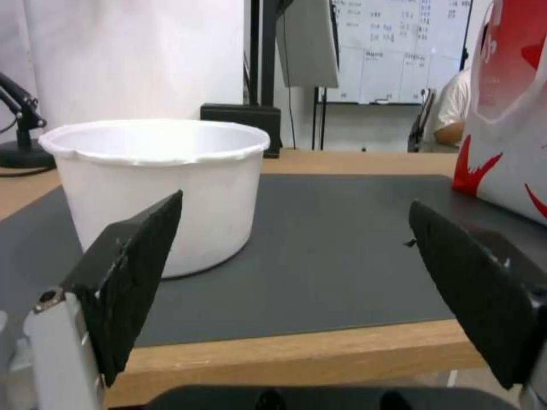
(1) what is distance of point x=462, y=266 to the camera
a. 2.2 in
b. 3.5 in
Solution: b
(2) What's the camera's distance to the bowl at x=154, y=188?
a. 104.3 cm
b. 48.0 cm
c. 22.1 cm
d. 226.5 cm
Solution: c
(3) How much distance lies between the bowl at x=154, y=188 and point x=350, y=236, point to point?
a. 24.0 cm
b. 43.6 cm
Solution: a
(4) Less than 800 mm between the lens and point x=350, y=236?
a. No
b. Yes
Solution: b
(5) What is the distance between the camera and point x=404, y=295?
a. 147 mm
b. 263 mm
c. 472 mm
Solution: b
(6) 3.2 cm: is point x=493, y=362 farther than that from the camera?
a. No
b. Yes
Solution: b
